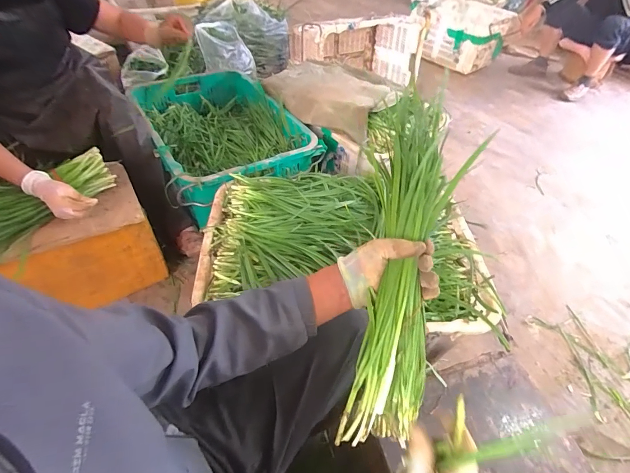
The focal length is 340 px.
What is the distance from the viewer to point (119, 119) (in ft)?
3.427

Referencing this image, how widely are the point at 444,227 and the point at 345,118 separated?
54.1cm

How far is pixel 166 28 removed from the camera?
0.867 meters

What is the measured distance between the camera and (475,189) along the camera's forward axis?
1.663 metres

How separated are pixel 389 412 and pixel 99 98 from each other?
110.8 cm

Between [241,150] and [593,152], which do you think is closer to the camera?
[241,150]

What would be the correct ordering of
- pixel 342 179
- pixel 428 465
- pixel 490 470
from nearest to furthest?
pixel 428 465 → pixel 490 470 → pixel 342 179

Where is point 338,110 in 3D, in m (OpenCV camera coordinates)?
(0.084, -0.448, 1.211)

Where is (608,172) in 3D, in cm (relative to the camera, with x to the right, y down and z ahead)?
(157.2, -34.4, 182.3)

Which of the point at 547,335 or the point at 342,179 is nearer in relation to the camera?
the point at 342,179

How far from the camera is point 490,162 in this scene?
74.19 inches

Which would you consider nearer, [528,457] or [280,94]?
[528,457]

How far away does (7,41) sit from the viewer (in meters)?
0.844

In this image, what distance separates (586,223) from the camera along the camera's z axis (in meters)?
1.610

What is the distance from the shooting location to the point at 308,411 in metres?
0.550

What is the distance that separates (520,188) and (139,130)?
1.752 m

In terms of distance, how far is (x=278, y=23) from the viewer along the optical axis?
1.888 m

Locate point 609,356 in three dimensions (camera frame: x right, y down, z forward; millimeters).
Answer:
(955, 388, 1104)

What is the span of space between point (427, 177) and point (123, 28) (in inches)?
39.96

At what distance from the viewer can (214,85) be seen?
4.695 feet

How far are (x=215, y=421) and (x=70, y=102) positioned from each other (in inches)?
38.92

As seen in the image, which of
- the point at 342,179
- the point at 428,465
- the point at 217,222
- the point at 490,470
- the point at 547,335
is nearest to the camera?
the point at 428,465

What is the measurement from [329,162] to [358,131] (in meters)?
0.159
